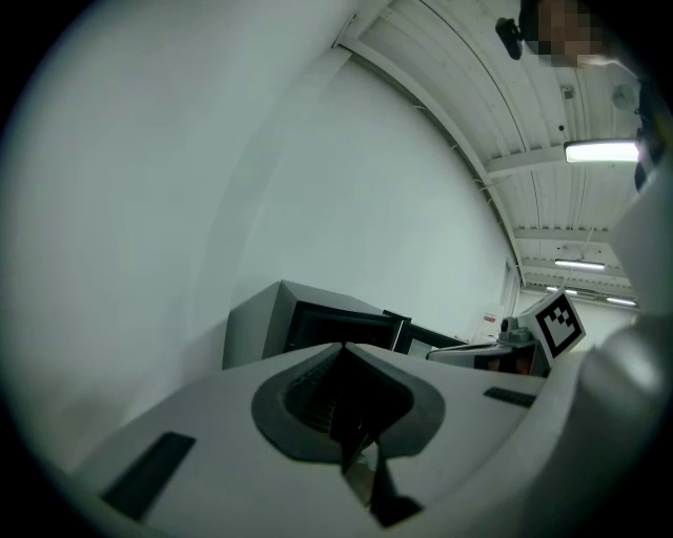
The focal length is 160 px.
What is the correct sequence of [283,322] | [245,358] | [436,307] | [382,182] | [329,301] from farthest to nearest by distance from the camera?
1. [436,307]
2. [382,182]
3. [245,358]
4. [329,301]
5. [283,322]

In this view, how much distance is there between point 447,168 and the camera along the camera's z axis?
118.5 cm

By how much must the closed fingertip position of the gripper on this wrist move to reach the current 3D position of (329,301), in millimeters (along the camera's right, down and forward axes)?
(-39, 53, 380)

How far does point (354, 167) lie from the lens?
2.573 feet

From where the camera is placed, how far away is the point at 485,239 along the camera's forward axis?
66.12 inches

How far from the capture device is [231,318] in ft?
1.96

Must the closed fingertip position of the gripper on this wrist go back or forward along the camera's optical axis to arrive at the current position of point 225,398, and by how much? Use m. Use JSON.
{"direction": "back", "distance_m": 0.069}

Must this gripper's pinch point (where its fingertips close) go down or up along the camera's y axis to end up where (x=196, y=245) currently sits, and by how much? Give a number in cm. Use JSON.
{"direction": "up", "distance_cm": 13.1}

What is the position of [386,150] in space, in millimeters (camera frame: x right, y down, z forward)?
(301, -751, 867)

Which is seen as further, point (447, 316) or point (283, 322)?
point (447, 316)

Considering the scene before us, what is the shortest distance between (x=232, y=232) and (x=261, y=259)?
6.33 inches

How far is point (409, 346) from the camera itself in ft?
1.54

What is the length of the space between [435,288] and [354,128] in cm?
129.0

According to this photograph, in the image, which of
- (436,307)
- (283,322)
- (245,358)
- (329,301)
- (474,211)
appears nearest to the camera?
(283,322)

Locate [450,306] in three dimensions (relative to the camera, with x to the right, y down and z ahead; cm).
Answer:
(108.0, 38.1, 134.3)

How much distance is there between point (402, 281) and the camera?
1.00 meters

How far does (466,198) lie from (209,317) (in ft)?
7.42

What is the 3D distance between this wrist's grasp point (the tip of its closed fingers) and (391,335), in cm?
48.4

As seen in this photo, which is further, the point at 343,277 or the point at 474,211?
the point at 474,211

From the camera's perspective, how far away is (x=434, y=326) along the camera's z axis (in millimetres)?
1244

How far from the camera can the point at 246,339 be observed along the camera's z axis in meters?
0.63

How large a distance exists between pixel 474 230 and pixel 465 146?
928mm

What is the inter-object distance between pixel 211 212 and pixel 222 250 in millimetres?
145

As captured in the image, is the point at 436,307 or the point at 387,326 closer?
the point at 387,326

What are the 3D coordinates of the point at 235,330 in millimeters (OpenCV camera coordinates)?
(-463, 282, 605)

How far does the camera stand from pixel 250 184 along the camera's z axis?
53.2cm

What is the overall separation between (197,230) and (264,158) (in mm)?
386
